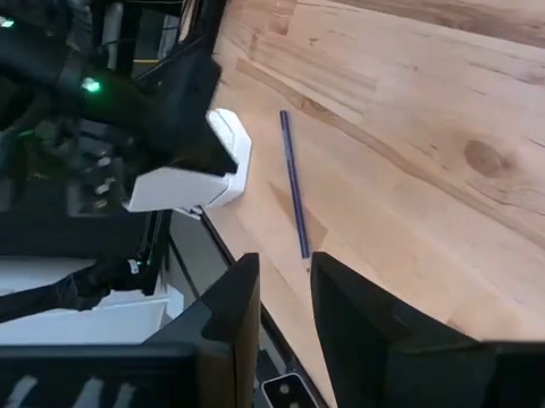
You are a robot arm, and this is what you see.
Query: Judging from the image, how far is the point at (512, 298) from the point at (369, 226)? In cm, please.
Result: 11.2
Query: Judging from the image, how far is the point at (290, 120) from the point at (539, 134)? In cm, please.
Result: 23.4
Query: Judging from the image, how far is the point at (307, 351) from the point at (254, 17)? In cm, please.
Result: 40.0
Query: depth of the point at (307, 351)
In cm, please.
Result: 36.3
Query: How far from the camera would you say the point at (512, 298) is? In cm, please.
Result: 21.9
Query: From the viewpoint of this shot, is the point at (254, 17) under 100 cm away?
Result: Yes.
